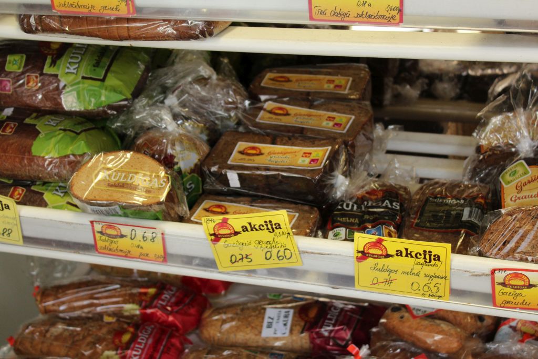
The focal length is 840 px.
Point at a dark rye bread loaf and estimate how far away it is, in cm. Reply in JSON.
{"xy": [120, 27], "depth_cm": 91.9}
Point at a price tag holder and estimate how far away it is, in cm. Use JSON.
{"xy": [252, 240], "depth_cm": 91.7}
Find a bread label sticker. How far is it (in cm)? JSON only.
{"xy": [231, 209], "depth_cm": 102.4}
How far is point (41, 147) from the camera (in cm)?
106.7
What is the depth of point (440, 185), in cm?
105.9
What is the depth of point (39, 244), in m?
0.999
